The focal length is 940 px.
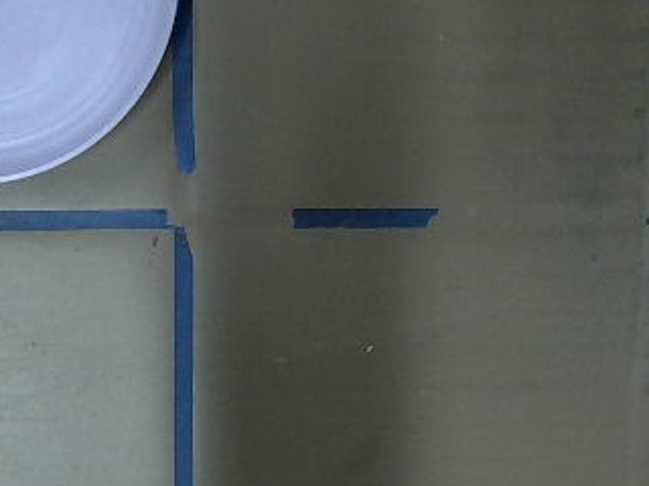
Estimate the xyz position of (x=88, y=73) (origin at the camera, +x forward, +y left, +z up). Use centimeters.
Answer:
(45.2, 11.6, 8.4)

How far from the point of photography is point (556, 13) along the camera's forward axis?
487mm

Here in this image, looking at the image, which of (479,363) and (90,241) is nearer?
(90,241)

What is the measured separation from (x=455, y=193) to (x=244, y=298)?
12.1 cm

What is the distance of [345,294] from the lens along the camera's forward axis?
1.612ft

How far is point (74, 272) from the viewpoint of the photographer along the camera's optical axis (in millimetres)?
470

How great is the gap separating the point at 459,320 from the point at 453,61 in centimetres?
13.3

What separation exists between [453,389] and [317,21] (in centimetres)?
20.4

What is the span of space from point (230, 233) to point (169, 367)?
7.7 centimetres

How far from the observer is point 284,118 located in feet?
1.557

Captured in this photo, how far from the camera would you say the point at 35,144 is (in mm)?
450

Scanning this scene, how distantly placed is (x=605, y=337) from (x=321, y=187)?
16.9 centimetres

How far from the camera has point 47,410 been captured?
0.477 m

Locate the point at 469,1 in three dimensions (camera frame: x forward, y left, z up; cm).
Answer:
(48.0, -7.1, 12.1)

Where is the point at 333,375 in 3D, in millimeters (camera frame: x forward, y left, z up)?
(496, -4, -70)

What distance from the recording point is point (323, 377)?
0.495m

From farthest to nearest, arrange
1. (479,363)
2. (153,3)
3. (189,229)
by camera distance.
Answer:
(479,363) > (189,229) > (153,3)

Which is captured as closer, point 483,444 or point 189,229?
point 189,229

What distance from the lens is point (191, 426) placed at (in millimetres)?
489

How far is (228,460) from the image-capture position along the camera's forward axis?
0.494 meters

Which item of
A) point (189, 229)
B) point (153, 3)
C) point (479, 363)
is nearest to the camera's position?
point (153, 3)

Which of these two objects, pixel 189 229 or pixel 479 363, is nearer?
pixel 189 229

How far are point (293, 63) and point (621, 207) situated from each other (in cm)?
18.5
